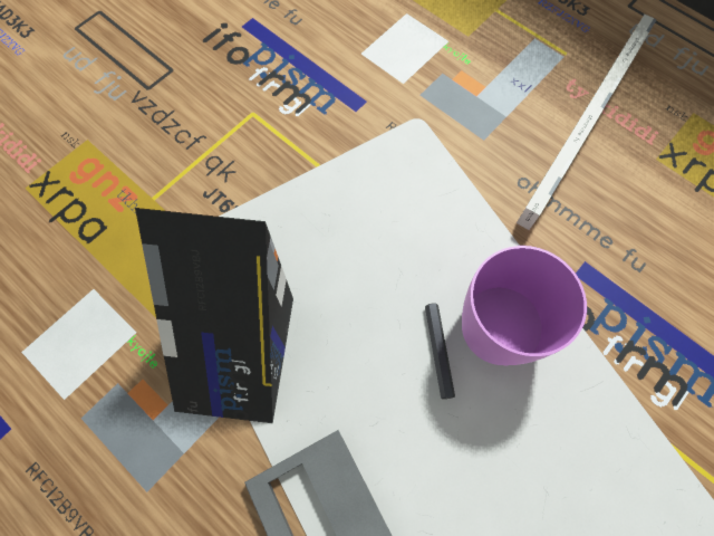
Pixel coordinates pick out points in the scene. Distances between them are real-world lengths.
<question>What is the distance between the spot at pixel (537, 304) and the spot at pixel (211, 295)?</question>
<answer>19.6 cm</answer>
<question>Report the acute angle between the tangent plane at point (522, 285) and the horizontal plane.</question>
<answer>81 degrees</answer>
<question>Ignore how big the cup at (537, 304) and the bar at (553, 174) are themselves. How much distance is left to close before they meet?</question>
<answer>4.6 cm</answer>
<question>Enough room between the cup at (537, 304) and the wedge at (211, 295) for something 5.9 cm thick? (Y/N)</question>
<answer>Y</answer>
